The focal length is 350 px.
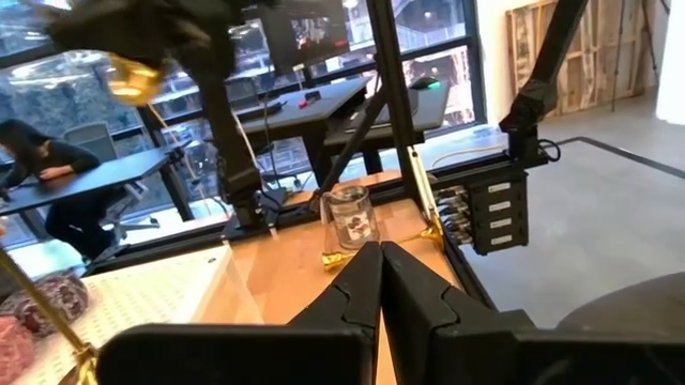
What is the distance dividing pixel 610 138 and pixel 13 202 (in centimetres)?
407.8

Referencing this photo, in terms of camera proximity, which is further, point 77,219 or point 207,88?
point 77,219

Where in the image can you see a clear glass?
[348,218]

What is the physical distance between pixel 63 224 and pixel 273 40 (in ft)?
8.934

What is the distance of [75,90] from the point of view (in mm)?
3161

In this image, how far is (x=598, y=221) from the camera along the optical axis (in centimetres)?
179.4

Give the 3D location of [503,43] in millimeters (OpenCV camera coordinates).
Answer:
(1443, -1398, 3141)

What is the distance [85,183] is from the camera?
2.054 m

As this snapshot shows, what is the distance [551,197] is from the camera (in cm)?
210.3

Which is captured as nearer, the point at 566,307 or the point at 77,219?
the point at 566,307

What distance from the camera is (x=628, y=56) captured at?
308.1cm

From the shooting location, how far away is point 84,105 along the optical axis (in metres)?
3.222

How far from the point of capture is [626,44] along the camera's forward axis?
9.987ft

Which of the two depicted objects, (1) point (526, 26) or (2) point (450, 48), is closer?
(1) point (526, 26)

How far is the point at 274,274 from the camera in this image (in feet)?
1.992

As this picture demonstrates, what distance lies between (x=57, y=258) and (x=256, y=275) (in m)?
3.493

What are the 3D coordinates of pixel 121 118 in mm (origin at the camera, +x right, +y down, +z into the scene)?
(-2158, -750, 3303)

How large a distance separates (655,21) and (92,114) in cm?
509.1
